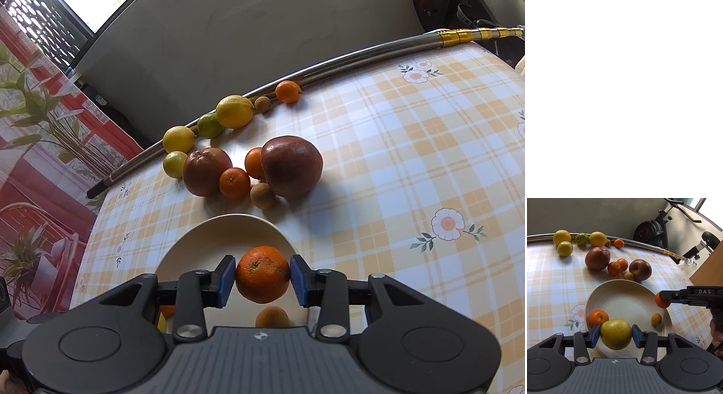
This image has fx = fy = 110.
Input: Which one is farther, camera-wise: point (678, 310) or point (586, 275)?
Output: point (678, 310)
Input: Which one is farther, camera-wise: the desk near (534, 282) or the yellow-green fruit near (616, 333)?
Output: the desk
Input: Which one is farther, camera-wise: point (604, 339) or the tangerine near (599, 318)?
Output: the tangerine near (599, 318)
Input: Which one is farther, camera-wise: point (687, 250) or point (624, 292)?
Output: point (687, 250)
